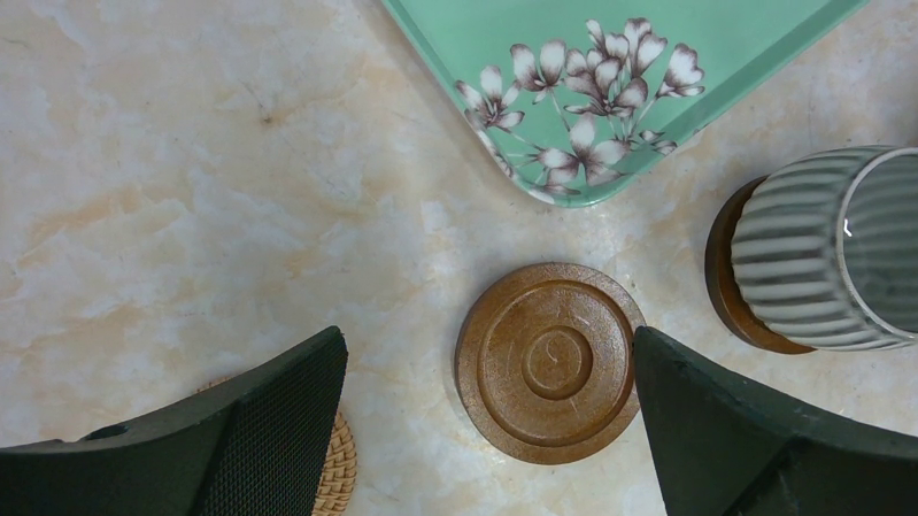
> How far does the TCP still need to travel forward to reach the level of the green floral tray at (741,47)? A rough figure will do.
Approx. 20 cm
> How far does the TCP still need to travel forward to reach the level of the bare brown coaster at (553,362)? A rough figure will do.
Approx. 6 cm
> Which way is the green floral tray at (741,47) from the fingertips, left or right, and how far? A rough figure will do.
15 cm to the right
